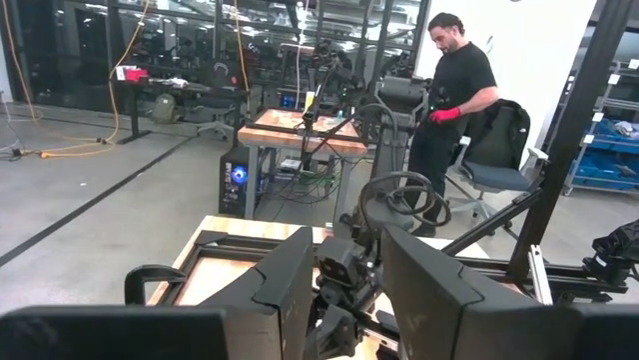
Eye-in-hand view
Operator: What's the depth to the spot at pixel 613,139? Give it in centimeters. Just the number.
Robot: 394.2
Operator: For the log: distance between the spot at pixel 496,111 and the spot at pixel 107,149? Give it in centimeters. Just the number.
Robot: 411.2
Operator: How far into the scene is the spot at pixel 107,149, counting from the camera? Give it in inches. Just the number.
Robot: 143.4
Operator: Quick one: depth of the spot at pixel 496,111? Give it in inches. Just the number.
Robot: 116.6
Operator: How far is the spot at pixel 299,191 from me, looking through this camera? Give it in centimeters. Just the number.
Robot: 284.5
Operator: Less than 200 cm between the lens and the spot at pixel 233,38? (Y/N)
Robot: N
